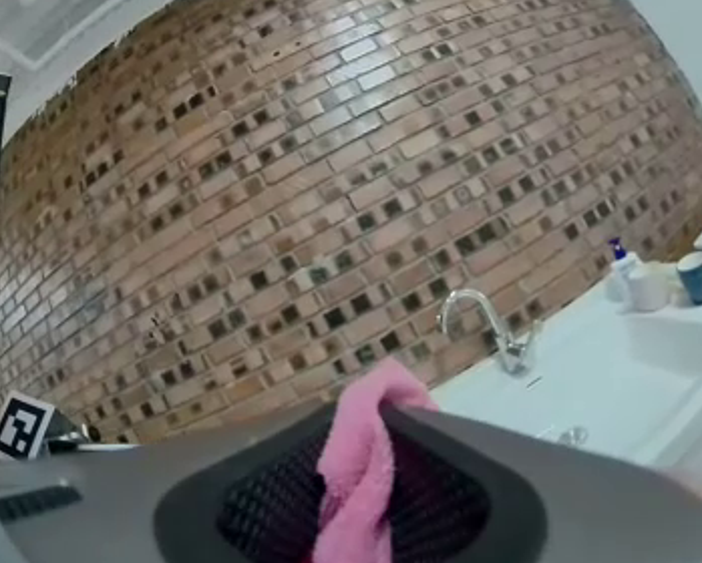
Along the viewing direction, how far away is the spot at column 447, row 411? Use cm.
71.3 cm, roughly.
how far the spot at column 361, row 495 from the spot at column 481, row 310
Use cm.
Best guess: 75.3 cm.
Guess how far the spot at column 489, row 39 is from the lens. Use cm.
The spot at column 489, row 39 sits about 74.3 cm away.
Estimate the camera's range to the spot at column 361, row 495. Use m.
Its depth is about 0.097 m.
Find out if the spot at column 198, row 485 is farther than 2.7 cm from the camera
yes
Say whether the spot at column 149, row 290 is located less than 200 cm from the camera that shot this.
yes
